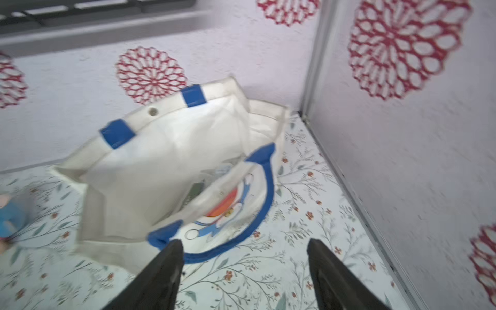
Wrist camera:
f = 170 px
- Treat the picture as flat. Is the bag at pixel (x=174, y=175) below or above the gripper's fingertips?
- above
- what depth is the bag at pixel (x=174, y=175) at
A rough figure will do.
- 40 cm
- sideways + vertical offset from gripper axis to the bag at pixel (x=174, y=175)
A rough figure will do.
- 17 cm left; 13 cm down
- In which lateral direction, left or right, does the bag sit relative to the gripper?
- left
